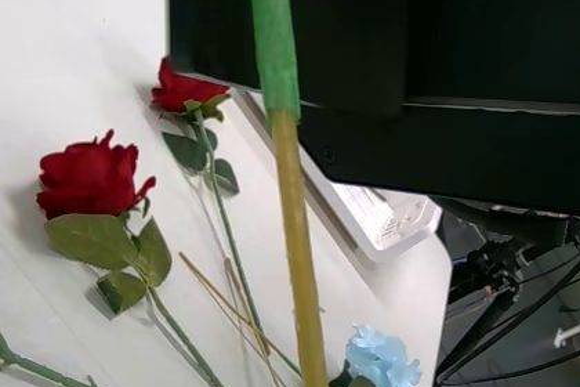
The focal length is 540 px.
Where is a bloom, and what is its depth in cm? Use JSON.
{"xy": [95, 176], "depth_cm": 39.7}
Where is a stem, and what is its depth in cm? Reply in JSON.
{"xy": [214, 384], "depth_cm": 45.3}
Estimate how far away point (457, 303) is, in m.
1.413
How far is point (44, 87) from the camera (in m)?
0.478
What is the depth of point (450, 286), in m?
1.364
